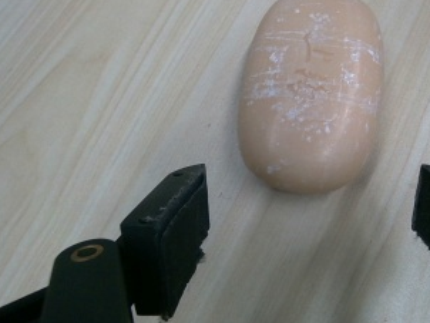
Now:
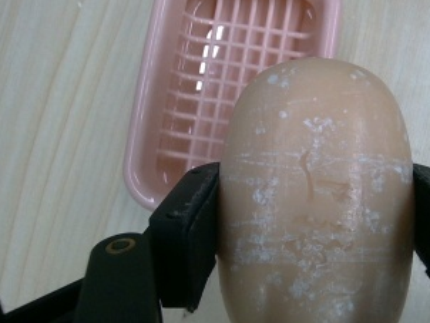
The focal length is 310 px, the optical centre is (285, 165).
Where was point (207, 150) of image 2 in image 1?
out of view
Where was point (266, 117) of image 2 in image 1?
moved
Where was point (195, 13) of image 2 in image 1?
out of view
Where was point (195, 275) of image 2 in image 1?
on the gripper
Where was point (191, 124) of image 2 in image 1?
out of view
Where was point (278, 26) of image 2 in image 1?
out of view
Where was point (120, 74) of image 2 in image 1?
out of view
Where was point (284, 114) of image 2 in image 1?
moved
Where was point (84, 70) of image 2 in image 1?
out of view
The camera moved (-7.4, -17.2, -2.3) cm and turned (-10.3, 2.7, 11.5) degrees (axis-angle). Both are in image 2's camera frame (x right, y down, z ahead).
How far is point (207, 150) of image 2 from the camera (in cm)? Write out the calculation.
Match in image 1: out of view, so can't triangulate
Depth by eye ~ 15.3 cm
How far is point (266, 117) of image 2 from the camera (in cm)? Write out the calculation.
Match in image 1: it moved, so can't triangulate
Depth by eye ~ 7.8 cm
